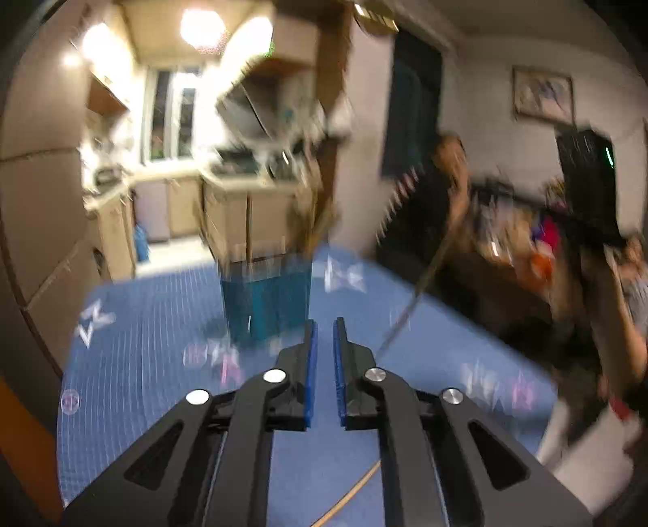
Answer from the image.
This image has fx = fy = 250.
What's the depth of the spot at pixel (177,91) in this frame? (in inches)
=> 83.2 in
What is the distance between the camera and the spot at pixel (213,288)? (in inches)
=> 19.9 in
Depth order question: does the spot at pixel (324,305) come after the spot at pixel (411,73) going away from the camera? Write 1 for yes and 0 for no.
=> 0
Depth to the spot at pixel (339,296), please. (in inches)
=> 21.0 in
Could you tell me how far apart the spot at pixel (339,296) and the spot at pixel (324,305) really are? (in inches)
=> 2.1 in
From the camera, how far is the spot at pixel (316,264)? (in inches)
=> 26.3 in
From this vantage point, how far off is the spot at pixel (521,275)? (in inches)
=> 28.6 in
